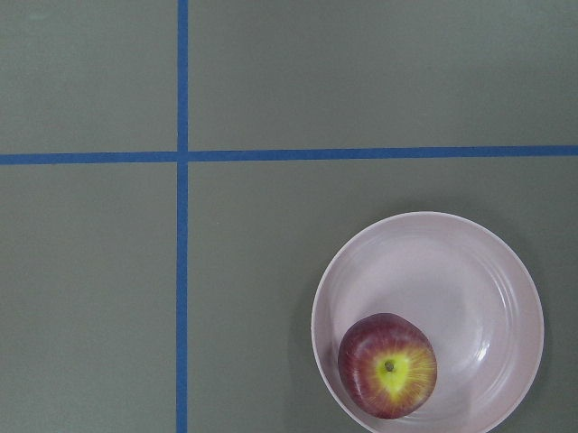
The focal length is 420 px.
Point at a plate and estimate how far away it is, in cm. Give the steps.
Pixel: (436, 270)
Edges: (312, 322), (543, 322)
Span in the image = 543 - 312 = 231 px
Actual span ≈ 20.0 cm
Depth = focal length × actual span / span in the image = 420 × 20.0 / 231 = 36.4 cm
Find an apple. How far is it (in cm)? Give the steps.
Pixel: (386, 360)
Edges: (347, 392), (426, 339)
Span in the image = √((426 - 347)² + (392 - 339)²) = 95 px
Actual span ≈ 7.4 cm
Depth = focal length × actual span / span in the image = 420 × 7.4 / 95 = 32.7 cm
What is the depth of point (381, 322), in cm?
33.3
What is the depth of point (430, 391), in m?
0.315
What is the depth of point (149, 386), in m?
0.385
